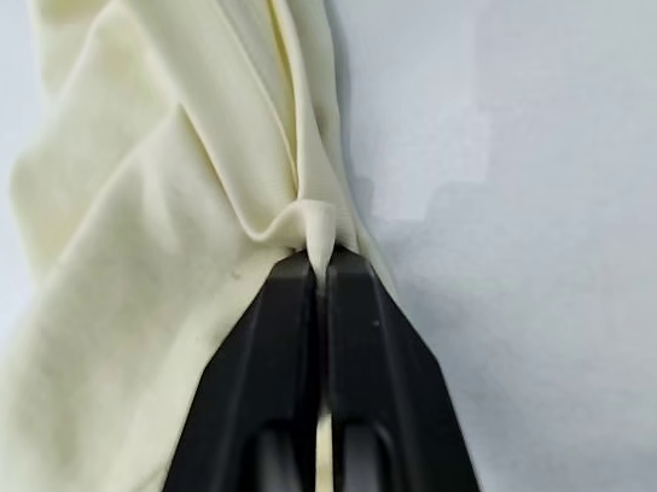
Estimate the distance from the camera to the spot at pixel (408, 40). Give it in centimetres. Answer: The camera is 9.2 cm from the spot at pixel (408, 40).
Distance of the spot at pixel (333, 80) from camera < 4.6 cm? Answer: no
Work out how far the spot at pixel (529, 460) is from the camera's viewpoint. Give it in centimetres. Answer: 7.6 cm or so.
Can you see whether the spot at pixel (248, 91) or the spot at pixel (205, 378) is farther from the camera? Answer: The spot at pixel (248, 91), by depth.
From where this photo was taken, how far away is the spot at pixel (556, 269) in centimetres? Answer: Maybe 7.6 cm.
